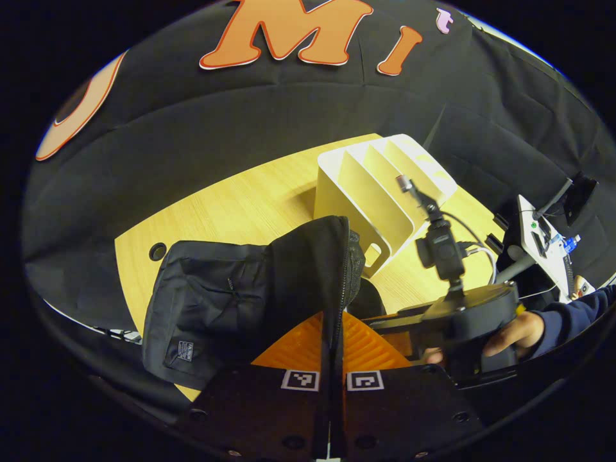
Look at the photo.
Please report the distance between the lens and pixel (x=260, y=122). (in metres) ~0.490 metres.
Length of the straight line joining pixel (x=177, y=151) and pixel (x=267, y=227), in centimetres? ~33.1 centimetres.
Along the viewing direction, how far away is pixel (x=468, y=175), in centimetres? ~96.0 centimetres.
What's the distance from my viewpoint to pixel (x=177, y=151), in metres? ~0.398 metres.
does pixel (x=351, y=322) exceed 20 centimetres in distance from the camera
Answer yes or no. No.
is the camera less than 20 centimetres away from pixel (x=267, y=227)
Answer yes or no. No.
